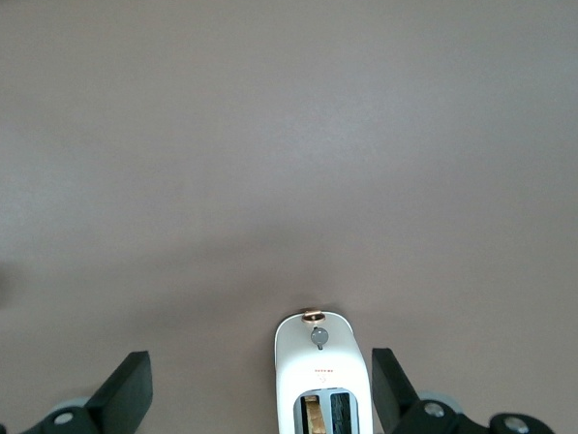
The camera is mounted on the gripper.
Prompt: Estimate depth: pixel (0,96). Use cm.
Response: Approx. 61.7 cm.

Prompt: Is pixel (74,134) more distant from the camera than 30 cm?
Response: Yep.

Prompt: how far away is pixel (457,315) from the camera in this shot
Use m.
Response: Approx. 0.660 m.

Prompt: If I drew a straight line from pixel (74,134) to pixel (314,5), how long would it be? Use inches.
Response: Approx. 17.7 in.

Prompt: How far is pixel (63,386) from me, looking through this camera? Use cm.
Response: Approx. 67.4 cm.

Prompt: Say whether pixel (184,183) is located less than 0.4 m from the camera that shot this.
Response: Nope.

